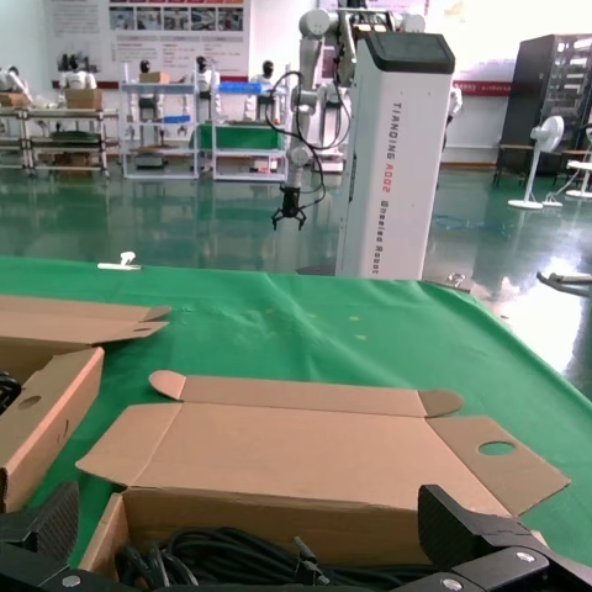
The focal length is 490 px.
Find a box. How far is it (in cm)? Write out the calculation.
Pixel: (273, 459)
Opposite edges: (95, 475), (538, 456)
Apparent span = √((538 − 95)² + (475 − 456)²) = 443 px
True span ≈ 33.2 cm
Distance from the camera = focal length × true span / apparent span = 490 × 33.2 / 443 = 36.7 cm
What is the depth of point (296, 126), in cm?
184.5
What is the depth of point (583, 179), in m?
4.86
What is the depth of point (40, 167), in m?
5.55
